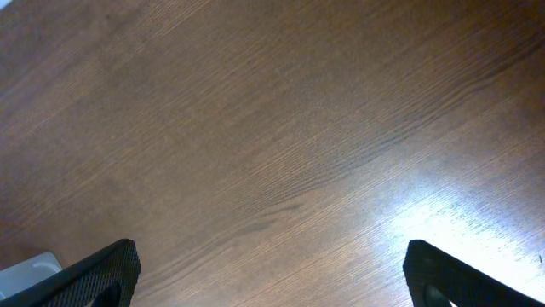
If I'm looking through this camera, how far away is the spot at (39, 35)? 0.36 m.
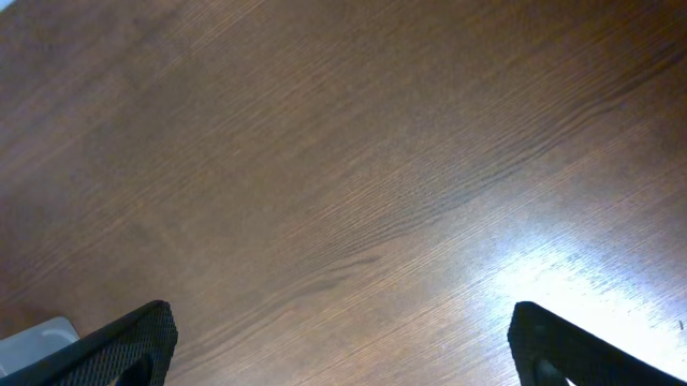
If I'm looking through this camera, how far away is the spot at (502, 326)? 0.35 m.
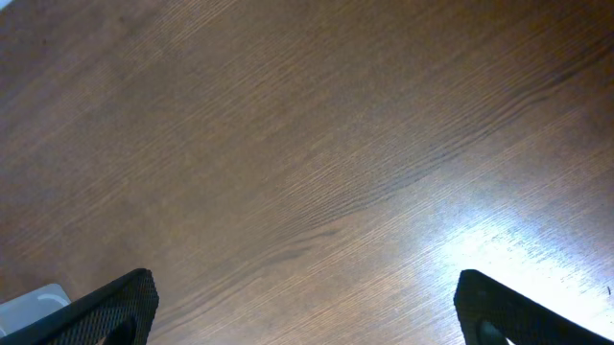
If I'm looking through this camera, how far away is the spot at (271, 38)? 0.34 m.
